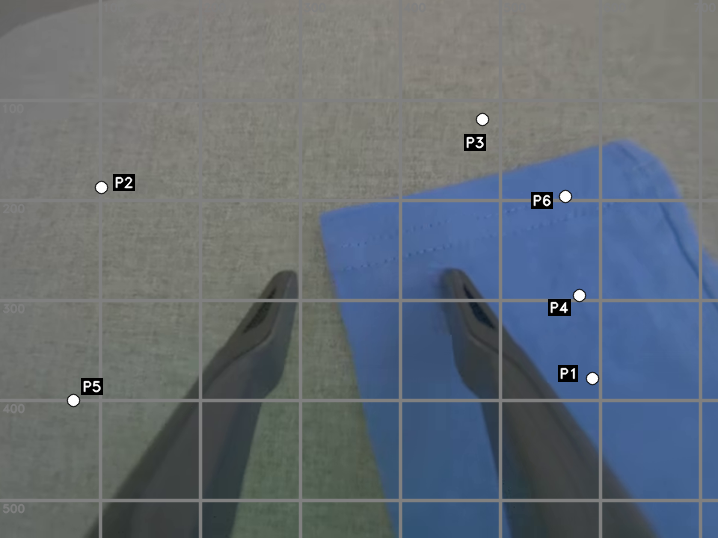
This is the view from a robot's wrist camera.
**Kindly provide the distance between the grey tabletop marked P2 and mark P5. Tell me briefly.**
Estimated: 7.9 cm.

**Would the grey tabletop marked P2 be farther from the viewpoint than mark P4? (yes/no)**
Yes

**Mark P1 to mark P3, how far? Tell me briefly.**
I get 9.0 cm.

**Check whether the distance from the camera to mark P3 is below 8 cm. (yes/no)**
No

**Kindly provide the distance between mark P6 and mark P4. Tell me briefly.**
Roughly 3.2 cm.

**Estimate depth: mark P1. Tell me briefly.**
Estimated at 10.1 cm.

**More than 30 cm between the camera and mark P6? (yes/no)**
No

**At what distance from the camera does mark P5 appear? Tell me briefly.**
About 11.9 cm from the camera.

